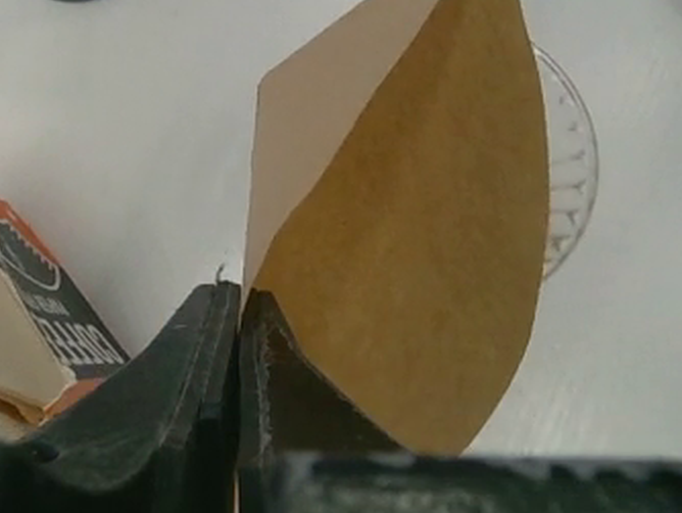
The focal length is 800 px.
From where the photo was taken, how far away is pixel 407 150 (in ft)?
0.447

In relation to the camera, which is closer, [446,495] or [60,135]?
[446,495]

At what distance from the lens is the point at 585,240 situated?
45.5 centimetres

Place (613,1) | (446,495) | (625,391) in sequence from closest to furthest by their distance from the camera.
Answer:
1. (446,495)
2. (625,391)
3. (613,1)

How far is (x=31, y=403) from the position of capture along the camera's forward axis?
321 mm

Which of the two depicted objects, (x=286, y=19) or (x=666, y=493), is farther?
(x=286, y=19)

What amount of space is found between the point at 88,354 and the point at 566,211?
0.268m

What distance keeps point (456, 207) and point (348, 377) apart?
36mm

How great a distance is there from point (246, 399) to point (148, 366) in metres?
0.016

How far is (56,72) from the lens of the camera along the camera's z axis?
0.463 metres

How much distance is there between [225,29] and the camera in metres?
0.468

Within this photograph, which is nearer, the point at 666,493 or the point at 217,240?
the point at 666,493

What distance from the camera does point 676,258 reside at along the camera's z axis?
1.489 ft

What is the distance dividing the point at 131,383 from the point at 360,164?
0.058 metres

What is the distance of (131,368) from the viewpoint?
0.098 meters

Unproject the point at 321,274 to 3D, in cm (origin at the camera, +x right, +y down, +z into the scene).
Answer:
(-0.4, 0.3, 14.1)

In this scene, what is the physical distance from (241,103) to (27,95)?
13.0 cm

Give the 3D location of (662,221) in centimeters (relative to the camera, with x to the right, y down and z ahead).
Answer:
(17.6, -2.0, 45.7)

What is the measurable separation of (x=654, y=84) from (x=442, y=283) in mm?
371

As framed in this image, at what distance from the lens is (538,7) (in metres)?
0.474

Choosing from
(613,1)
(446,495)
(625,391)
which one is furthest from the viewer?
(613,1)

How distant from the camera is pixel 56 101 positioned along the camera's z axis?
460mm

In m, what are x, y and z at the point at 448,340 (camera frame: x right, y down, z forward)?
(0.020, 0.016, 0.154)
